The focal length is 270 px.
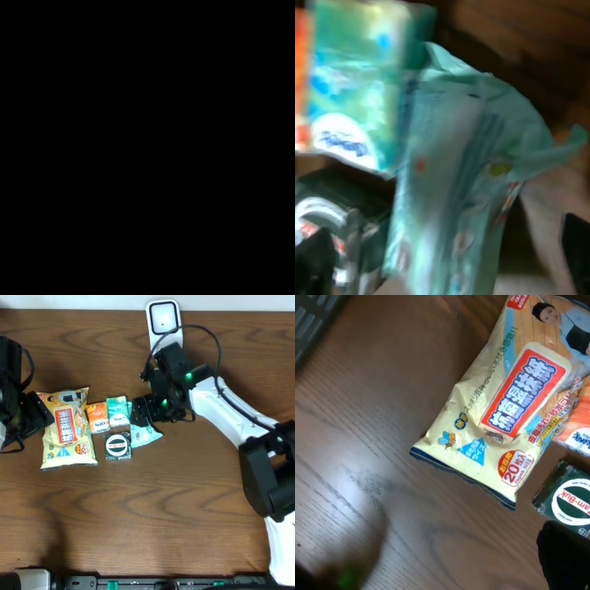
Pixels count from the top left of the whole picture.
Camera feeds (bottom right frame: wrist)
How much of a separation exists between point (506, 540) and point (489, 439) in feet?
0.463

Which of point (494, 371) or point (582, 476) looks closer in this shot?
point (494, 371)

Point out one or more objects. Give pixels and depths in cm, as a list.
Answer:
- dark round-labelled pack [573, 499]: 31.0 cm
- yellow snack bag [512, 401]: 27.8 cm
- table [306, 475]: 31.9 cm

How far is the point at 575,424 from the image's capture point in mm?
289

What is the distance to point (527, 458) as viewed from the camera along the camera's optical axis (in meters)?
0.293

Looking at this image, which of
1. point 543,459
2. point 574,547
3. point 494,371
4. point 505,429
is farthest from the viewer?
point 543,459

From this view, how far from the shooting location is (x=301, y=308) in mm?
196

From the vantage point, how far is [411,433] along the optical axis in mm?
315

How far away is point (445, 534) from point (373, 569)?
0.108 meters

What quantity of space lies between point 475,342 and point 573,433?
0.141 meters

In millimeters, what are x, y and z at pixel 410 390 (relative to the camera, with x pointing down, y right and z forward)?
(-60, -38, 307)

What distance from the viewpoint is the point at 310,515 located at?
12.91 inches

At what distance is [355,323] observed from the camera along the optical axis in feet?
0.954

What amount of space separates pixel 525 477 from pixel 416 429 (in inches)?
5.13

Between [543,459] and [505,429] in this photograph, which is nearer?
[505,429]

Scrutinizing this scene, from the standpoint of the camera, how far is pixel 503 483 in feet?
0.972

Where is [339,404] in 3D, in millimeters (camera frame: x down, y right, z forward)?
(-46, -123, 305)

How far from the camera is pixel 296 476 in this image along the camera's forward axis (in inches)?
12.52
